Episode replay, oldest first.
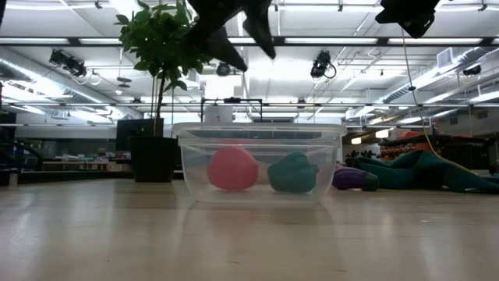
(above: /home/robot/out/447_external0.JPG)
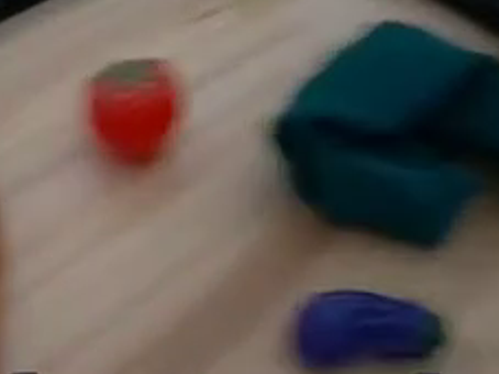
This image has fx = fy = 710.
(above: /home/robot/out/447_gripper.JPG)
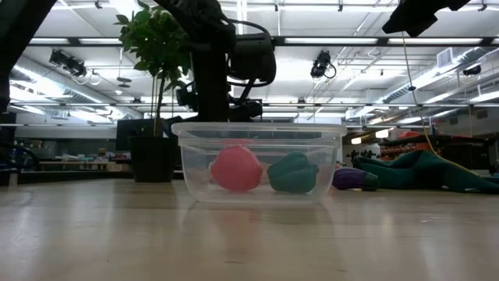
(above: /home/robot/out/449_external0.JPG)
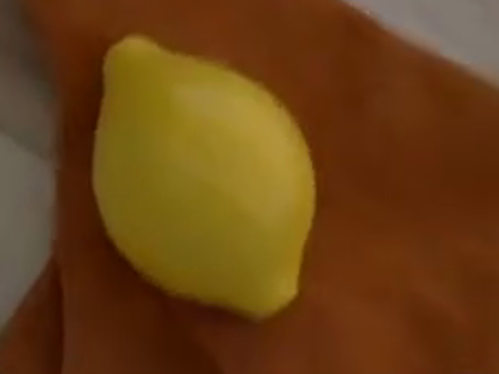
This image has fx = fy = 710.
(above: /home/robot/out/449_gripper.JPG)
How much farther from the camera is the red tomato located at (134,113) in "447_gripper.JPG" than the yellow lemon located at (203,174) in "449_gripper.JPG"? 242mm
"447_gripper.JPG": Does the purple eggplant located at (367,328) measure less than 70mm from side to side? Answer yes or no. yes
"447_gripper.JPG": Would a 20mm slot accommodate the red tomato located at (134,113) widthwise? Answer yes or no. no
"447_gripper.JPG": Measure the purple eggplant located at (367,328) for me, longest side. 67mm
